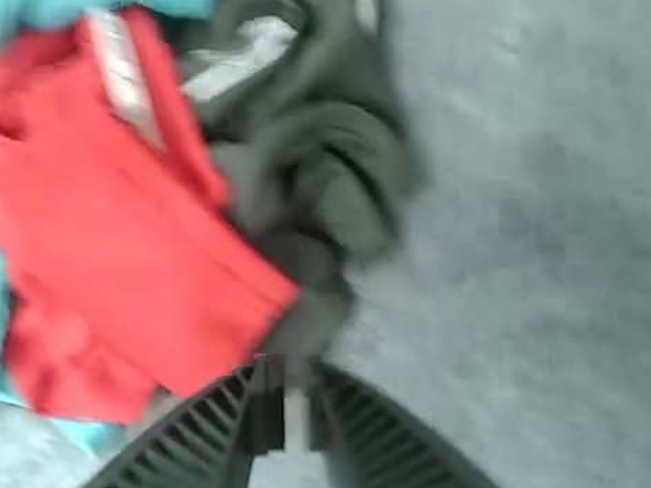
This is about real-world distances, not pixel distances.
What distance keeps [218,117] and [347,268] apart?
3.06 inches

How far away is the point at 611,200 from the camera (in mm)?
252

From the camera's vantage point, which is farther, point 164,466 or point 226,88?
point 226,88

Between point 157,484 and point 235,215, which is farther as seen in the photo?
point 235,215

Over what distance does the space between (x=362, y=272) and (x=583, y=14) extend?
13.5cm

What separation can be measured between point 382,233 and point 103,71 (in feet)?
0.36

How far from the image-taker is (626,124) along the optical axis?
253 millimetres

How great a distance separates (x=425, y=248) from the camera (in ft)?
0.84

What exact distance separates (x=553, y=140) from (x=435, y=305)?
8.0 cm

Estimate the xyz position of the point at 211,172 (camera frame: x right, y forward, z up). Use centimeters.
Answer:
(-3.8, 21.1, 2.4)

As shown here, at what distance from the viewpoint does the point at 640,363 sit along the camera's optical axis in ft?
0.81

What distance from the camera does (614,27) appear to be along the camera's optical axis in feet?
0.84

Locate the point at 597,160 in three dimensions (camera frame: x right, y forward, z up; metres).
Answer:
(0.107, 0.253, 0.033)

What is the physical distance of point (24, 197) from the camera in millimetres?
201

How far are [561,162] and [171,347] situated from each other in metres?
0.17

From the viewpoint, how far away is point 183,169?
0.21 meters

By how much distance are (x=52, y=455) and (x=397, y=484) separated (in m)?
0.22

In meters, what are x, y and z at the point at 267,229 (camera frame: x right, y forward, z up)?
(-0.021, 0.222, 0.005)

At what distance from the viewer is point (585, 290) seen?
0.823 feet

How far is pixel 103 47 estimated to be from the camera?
8.25 inches

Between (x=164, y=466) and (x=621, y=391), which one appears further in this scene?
(x=621, y=391)
